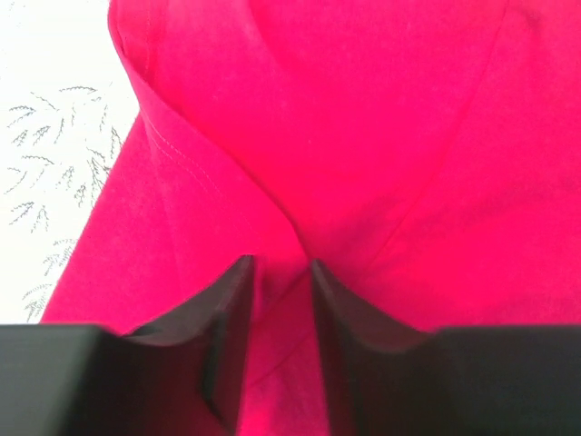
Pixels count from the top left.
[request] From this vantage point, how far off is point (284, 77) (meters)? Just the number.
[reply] 0.150
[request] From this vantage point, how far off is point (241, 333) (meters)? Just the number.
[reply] 0.106
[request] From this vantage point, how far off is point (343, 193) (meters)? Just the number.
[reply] 0.146
